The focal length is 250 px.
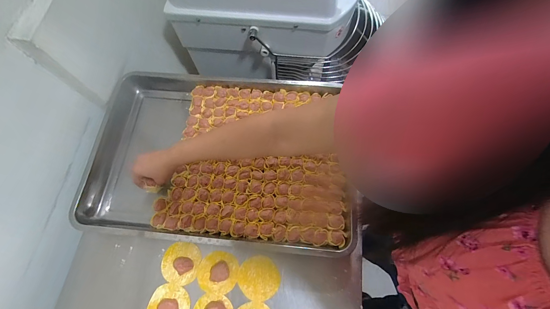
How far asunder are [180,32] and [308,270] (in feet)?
2.371

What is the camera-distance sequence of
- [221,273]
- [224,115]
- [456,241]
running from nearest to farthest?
[456,241], [221,273], [224,115]

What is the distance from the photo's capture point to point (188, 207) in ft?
1.727

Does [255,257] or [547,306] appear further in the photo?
[255,257]

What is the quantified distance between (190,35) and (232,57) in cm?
13.8

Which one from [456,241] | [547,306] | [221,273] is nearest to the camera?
[547,306]

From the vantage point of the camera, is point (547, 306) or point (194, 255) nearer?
point (547, 306)

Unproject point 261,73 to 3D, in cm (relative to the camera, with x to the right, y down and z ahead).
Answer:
(-4.8, -28.2, 86.2)

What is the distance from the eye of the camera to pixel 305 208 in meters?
0.518

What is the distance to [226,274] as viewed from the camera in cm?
48.9

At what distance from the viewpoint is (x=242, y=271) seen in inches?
19.84

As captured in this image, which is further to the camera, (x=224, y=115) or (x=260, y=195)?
(x=224, y=115)

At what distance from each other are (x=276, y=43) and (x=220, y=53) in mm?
187

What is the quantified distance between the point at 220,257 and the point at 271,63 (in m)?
0.587

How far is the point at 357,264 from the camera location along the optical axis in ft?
1.649

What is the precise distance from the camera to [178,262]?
0.494 m

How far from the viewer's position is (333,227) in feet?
1.644

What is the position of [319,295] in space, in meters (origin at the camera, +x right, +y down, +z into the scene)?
(0.087, 0.277, 0.485)

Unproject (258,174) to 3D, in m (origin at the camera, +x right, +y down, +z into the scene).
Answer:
(-0.037, 0.044, 0.549)

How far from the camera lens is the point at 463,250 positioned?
8.06 inches

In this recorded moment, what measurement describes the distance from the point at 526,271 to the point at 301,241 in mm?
360

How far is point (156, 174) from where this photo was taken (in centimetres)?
46.4

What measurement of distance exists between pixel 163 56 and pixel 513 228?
1.109 m
